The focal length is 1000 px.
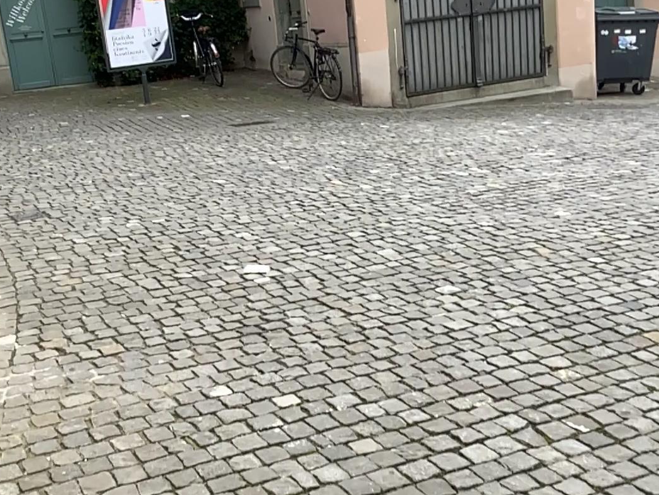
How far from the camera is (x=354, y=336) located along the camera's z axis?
4198 millimetres

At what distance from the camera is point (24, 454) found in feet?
10.6

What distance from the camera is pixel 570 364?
3.83 meters

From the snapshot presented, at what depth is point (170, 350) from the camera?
162 inches

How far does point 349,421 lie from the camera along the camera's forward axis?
3416mm

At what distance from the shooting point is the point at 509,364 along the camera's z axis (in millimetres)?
3837

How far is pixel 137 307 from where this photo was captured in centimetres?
466

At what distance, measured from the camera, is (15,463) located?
3.17 meters
